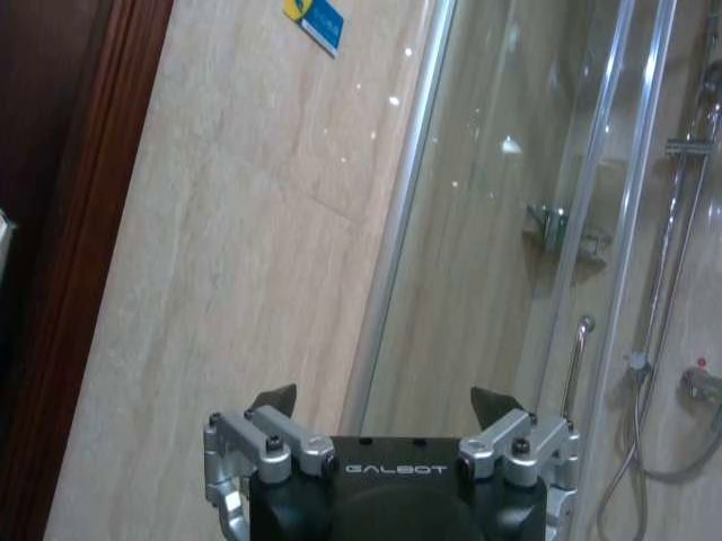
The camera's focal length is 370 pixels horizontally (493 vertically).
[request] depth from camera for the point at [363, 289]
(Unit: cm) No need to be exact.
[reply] About 79 centimeters.
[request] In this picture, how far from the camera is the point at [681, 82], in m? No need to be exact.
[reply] About 1.17 meters.
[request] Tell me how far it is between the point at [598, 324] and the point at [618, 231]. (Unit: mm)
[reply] About 108 millimeters.
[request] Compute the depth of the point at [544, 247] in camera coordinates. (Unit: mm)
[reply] About 595 millimeters.
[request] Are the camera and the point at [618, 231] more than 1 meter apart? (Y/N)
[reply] N.
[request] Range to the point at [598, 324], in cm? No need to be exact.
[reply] About 54 centimeters.
